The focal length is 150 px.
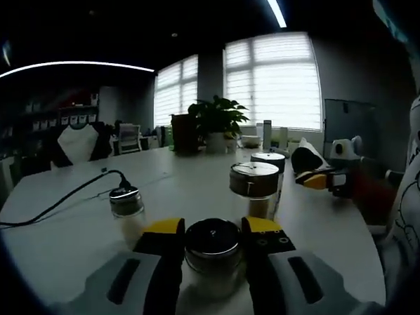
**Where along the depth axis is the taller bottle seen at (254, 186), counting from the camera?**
13.7 centimetres

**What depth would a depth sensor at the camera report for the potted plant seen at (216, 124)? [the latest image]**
89.8 centimetres

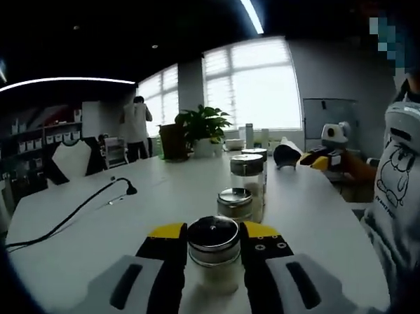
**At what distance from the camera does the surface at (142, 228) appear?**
24.5 centimetres

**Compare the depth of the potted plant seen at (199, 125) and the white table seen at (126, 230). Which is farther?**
The potted plant

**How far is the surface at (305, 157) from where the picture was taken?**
29.8 centimetres

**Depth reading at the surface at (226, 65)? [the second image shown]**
244.8 centimetres

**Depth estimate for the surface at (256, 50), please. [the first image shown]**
208.6 centimetres

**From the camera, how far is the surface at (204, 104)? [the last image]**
277.2 centimetres

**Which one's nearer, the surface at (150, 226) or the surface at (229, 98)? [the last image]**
The surface at (150, 226)

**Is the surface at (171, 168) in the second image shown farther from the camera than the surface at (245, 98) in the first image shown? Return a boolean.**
False

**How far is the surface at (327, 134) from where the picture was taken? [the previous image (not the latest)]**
150.4 centimetres

